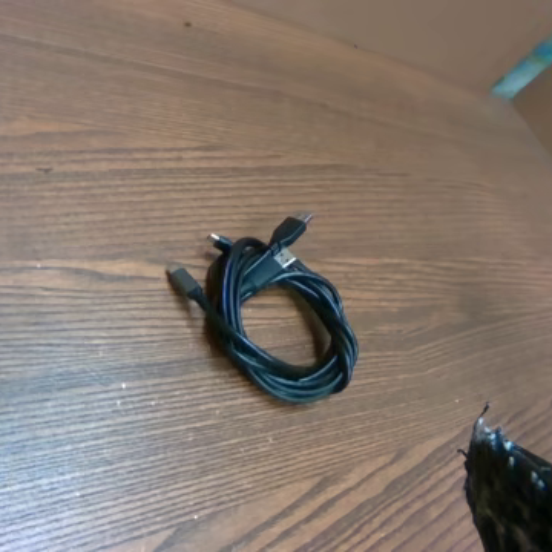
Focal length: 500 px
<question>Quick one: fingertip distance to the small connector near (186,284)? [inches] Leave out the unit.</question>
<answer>9.6</answer>
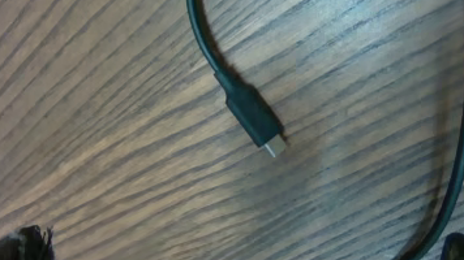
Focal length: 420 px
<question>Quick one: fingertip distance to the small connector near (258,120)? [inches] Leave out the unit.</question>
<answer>3.1</answer>
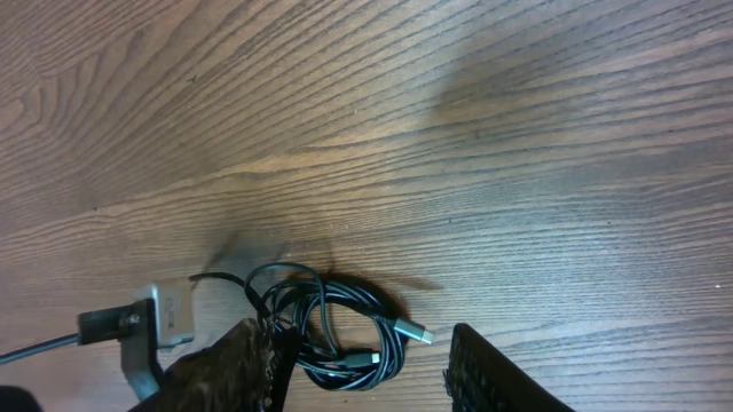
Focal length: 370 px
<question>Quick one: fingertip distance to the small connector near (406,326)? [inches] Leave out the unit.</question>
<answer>8.2</answer>
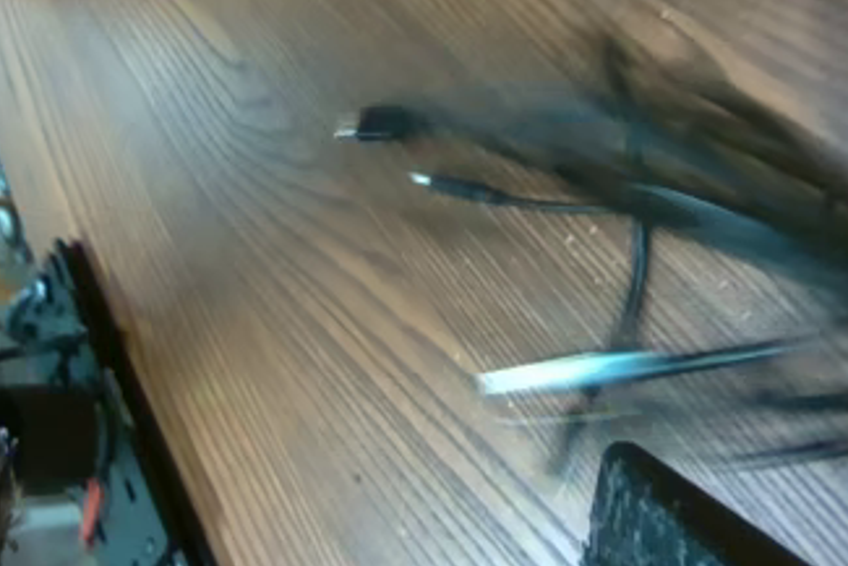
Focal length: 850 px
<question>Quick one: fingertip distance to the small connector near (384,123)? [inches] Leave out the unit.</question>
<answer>13.3</answer>
